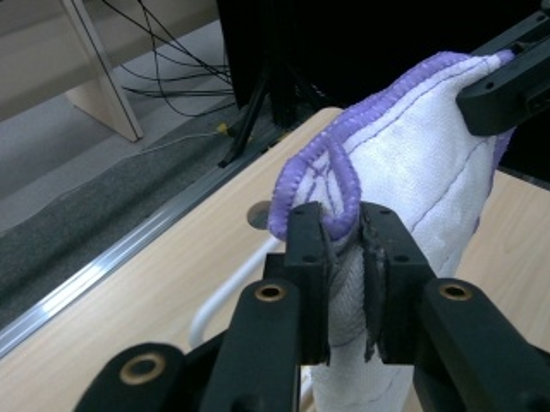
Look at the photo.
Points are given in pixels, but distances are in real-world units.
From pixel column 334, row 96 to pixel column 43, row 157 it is 1.26 metres.
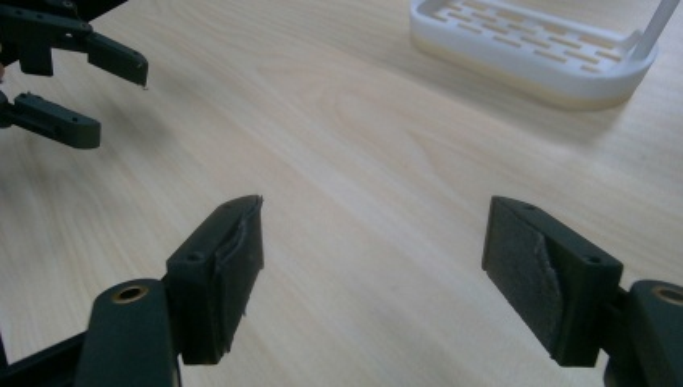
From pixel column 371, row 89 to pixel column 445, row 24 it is 0.07 metres.
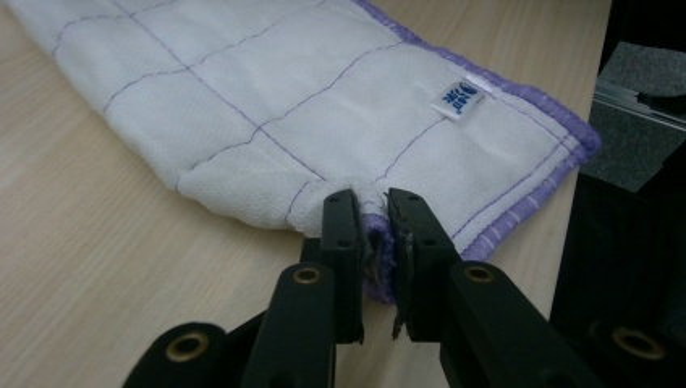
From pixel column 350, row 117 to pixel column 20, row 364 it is 0.13 metres.
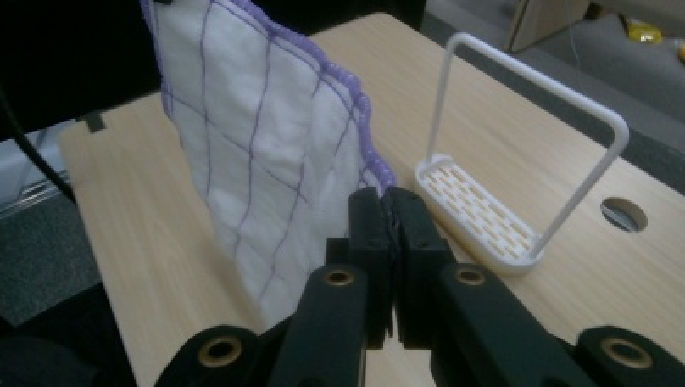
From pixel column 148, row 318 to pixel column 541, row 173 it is 0.47 metres.
